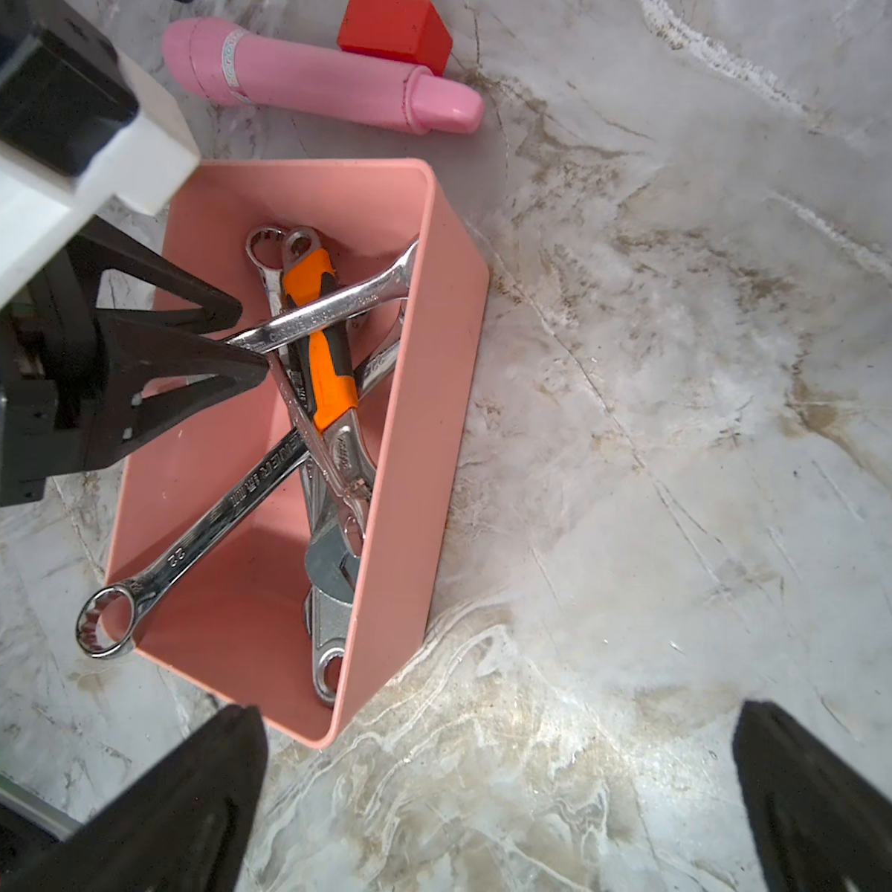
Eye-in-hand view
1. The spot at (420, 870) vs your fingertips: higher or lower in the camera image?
Lower.
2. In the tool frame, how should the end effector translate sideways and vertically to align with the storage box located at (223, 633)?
Left: 15.2 cm, then down: 11.8 cm.
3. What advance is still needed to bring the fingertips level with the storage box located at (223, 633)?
13.4 cm.
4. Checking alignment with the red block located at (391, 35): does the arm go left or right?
Left.
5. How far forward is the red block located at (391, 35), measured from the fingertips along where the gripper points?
28.2 cm.
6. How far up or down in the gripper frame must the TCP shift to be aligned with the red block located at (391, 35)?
Up: 15.4 cm.
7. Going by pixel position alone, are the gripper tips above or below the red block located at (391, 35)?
Below.
